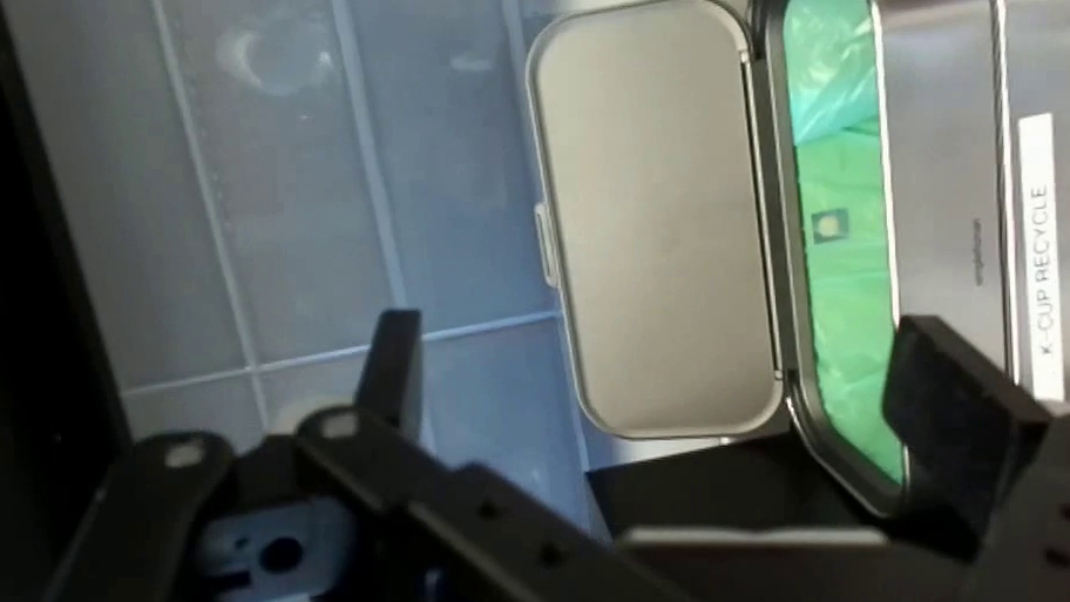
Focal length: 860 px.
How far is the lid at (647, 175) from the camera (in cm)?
45.9
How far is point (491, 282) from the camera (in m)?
0.572
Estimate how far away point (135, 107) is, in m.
0.521
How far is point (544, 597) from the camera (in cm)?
7.8
